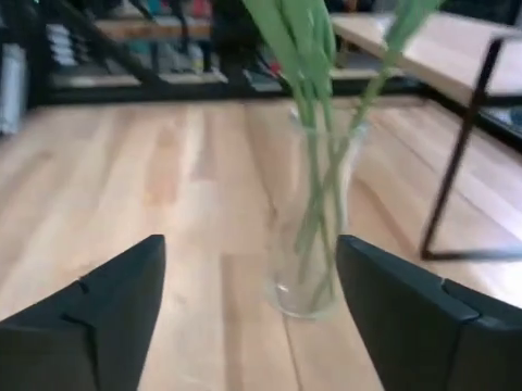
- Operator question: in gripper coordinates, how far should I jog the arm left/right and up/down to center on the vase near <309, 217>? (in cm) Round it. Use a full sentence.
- The alignment correction needed for the vase near <309, 217> in the tool frame is 4 centimeters to the right and 4 centimeters down.
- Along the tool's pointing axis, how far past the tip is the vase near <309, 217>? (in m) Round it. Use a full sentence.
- The approach-axis offset between the TCP and the vase near <309, 217> is 0.11 meters.
